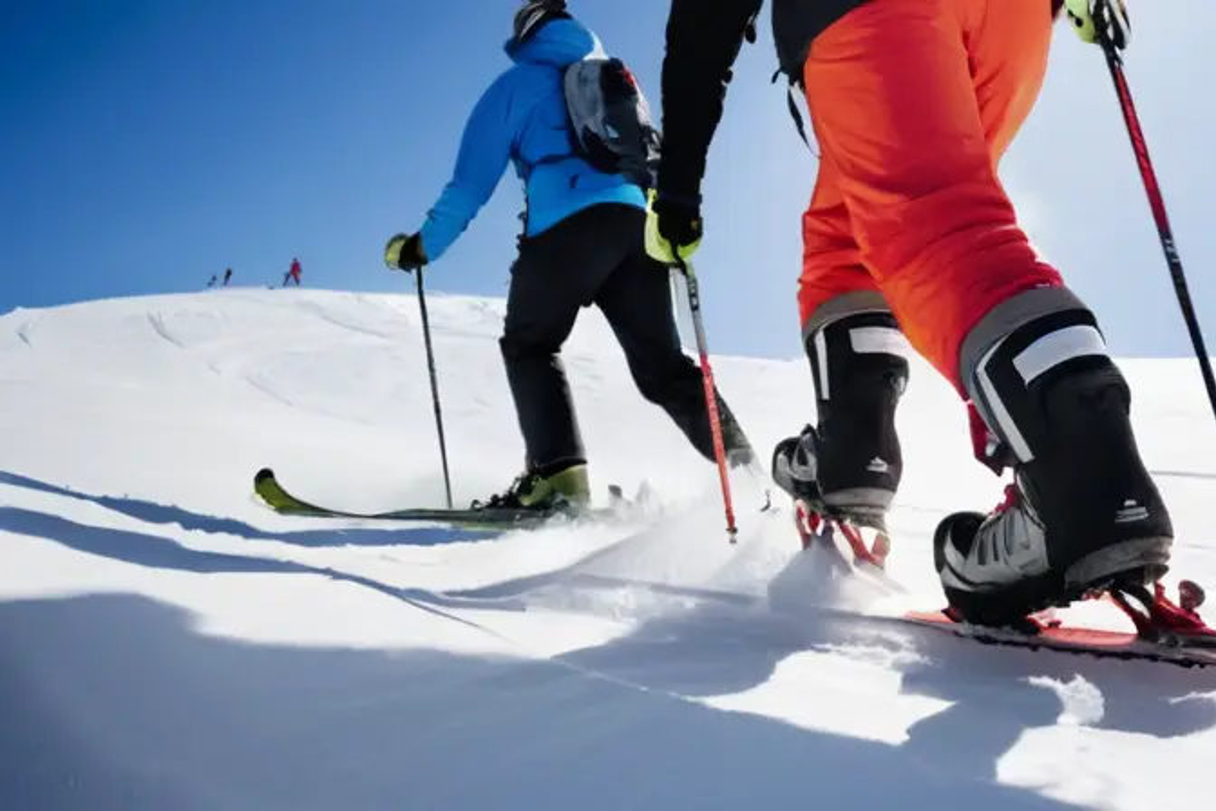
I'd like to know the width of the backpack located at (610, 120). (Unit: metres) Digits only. 0.3
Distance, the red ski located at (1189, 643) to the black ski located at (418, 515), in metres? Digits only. 2.5
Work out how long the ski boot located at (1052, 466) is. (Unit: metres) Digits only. 0.4
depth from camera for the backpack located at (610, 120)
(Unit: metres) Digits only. 3.4
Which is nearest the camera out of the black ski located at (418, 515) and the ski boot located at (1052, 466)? ski boot
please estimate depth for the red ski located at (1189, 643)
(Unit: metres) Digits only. 1.4
